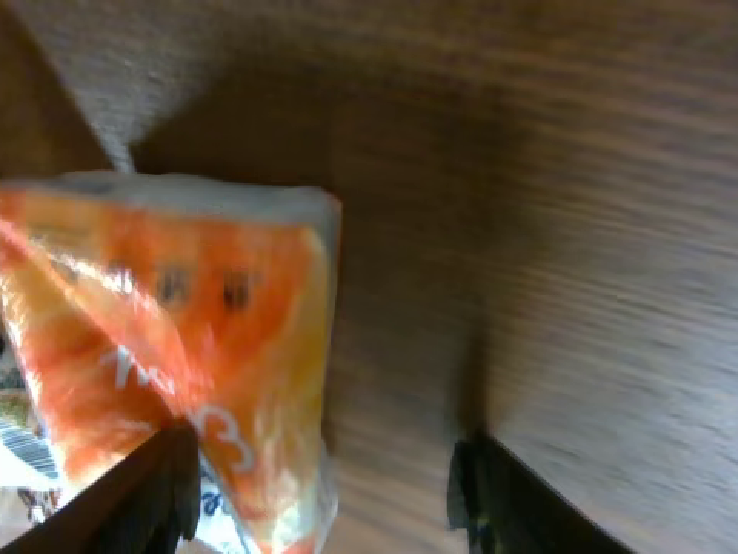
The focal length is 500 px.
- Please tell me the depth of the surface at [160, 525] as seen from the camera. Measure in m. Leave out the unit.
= 0.079
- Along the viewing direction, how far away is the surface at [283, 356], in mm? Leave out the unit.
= 66
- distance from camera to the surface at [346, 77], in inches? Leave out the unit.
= 2.9
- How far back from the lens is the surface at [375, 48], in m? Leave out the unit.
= 0.070
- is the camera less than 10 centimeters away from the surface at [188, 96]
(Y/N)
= Y
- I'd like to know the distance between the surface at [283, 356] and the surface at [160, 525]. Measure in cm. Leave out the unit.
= 4.0
